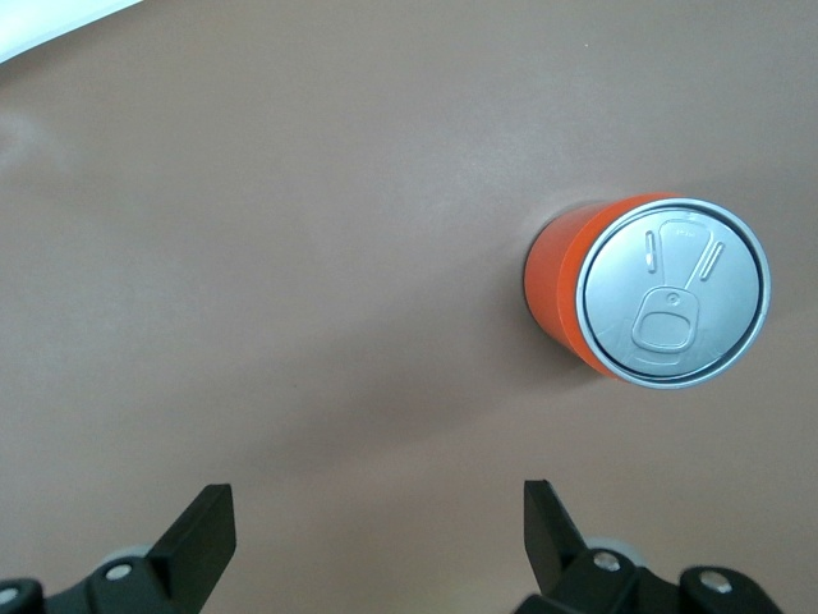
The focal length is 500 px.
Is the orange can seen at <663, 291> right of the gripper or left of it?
Right.
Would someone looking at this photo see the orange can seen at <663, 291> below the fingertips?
No.
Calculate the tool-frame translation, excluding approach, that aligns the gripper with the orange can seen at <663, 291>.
Go 229 millimeters to the right and 45 millimeters up.
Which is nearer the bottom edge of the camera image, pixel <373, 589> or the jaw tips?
Pixel <373, 589> is nearer the bottom of the camera image than the jaw tips.
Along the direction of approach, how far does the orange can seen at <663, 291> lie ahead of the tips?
262 millimeters ahead.
